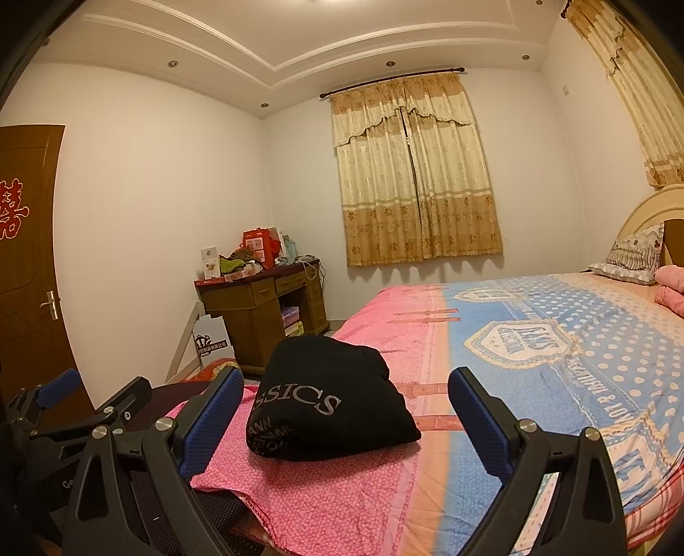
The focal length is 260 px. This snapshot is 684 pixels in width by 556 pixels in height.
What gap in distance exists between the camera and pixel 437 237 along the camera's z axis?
216.9 cm

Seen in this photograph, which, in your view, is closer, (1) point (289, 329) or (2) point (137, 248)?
(2) point (137, 248)

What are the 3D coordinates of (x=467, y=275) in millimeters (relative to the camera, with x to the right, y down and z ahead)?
(1105, -179, 2183)

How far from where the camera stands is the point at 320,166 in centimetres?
242.6

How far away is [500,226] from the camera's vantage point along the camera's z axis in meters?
1.97

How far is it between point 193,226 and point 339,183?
1408mm

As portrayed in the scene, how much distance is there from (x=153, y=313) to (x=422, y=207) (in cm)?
225.0

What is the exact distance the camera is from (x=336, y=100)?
2180 mm

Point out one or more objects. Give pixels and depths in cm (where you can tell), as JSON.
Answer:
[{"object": "bed", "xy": [535, 342], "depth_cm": 58.6}, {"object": "pillow", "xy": [633, 257]}]

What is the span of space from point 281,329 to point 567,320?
5.900ft

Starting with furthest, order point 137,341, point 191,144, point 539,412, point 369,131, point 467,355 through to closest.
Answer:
point 369,131
point 191,144
point 137,341
point 467,355
point 539,412

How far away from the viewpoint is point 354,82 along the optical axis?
6.913 feet

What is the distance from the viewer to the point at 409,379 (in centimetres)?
56.0

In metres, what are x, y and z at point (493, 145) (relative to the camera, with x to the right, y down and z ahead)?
(1.341, -1.347, 1.814)

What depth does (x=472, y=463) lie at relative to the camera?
0.930 ft

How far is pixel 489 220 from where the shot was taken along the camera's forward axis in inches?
77.72

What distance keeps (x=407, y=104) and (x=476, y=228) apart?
1.34 metres

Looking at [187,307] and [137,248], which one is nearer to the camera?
[137,248]
